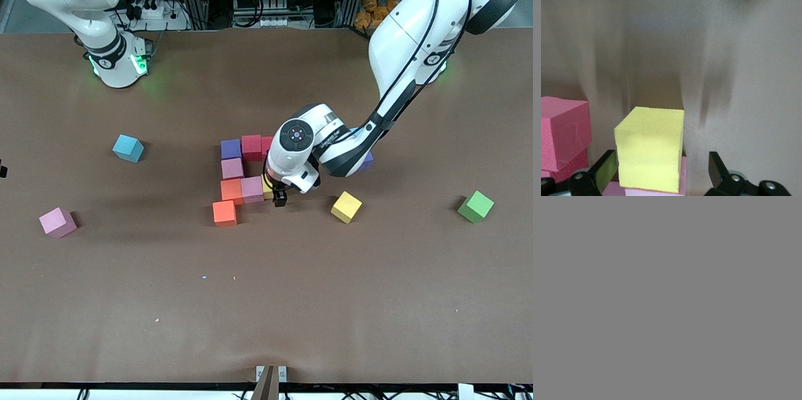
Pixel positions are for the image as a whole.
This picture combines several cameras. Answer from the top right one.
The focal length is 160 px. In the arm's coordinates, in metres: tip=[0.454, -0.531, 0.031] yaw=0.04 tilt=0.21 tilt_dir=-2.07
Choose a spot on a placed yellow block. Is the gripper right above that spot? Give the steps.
Placed yellow block: pixel (651, 149)
Where the gripper would land: (662, 159)
Offset right in the image: about -0.006 m
Offset up in the image: about 0.024 m
Image right, in the arm's axes = (cos(yaw), sin(yaw)) = (cos(0.04), sin(0.04)) = (0.999, 0.040)
Image up, in the arm's axes = (-sin(yaw), cos(yaw)) = (-0.040, 0.999)
Move = offset right * image right + offset up * image up = -0.006 * (0.999, 0.040) + 0.024 * (-0.040, 0.999) = (-0.007, 0.024) m
Goal = tip + move = (0.454, -0.531) + (-0.007, 0.024) = (0.447, -0.507) m
Distance to move = sqrt((-0.007)^2 + 0.024^2) = 0.025 m
Lined up (within 0.02 m)? 0.025 >= 0.02, so no
